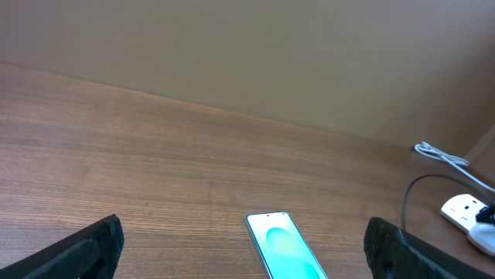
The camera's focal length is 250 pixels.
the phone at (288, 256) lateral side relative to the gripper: right
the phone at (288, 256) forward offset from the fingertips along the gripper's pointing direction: 14 cm
